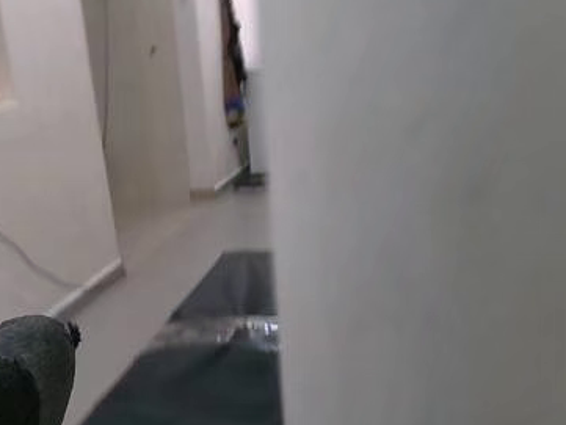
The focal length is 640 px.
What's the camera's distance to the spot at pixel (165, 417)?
444 mm, roughly.

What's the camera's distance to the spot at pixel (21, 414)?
72 mm, roughly.

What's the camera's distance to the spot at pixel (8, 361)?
74 mm, roughly.

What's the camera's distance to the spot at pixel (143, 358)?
530 mm, roughly.

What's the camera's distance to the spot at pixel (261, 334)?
554 mm, roughly.

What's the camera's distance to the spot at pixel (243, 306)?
619 mm, roughly.

